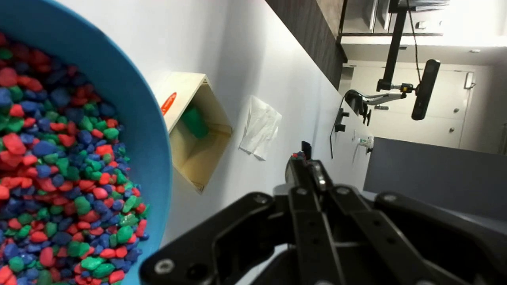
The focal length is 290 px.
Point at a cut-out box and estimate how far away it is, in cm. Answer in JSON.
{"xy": [185, 88], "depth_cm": 40.4}
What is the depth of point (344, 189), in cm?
12.9
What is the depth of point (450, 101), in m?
4.543
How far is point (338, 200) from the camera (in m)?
0.120
